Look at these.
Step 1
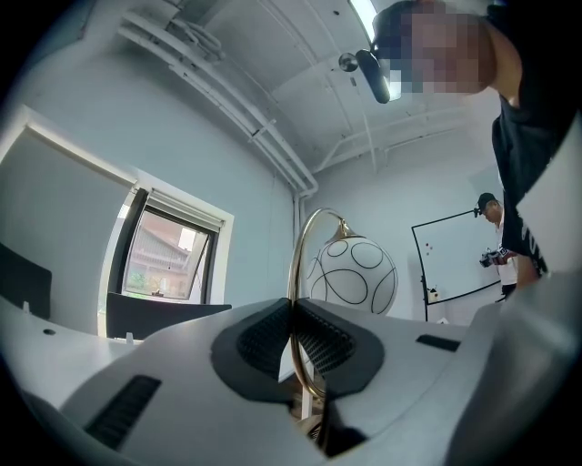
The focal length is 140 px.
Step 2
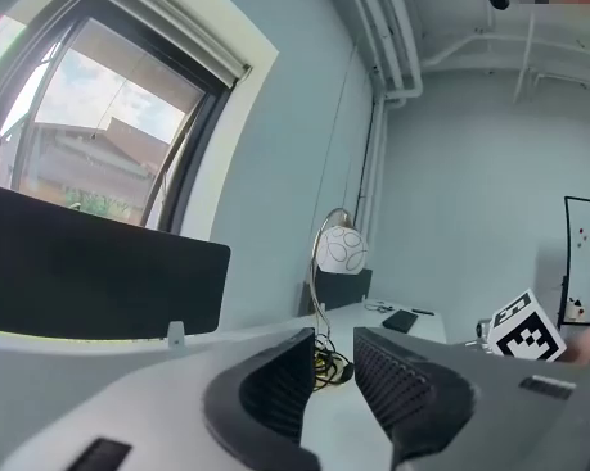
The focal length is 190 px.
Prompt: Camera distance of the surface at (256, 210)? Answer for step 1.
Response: 1.48 meters

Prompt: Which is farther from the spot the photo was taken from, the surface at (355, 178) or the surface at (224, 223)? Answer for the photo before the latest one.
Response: The surface at (355, 178)

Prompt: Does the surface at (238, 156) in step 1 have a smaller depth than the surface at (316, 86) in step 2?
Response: Nope

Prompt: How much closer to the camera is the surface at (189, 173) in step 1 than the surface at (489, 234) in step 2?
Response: 0.14 meters

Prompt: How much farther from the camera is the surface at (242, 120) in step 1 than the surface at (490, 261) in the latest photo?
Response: 0.20 meters

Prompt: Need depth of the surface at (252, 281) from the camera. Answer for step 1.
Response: 1.21 meters

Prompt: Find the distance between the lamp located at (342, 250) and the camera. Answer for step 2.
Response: 0.42 meters

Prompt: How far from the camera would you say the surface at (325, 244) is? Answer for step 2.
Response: 0.44 meters

